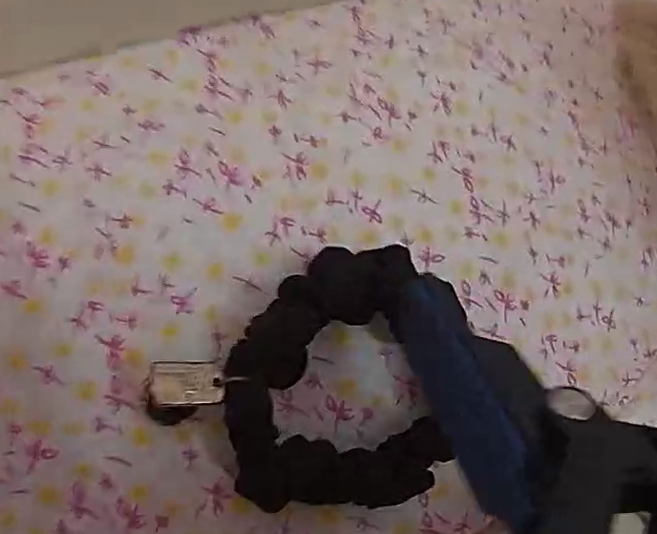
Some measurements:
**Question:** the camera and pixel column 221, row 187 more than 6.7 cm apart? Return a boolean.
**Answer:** true

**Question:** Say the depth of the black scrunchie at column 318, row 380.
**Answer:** 14.3 cm

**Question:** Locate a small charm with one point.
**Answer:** column 189, row 390

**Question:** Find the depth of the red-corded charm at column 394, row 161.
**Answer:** This image doesn't seem to have a red-corded charm in it.

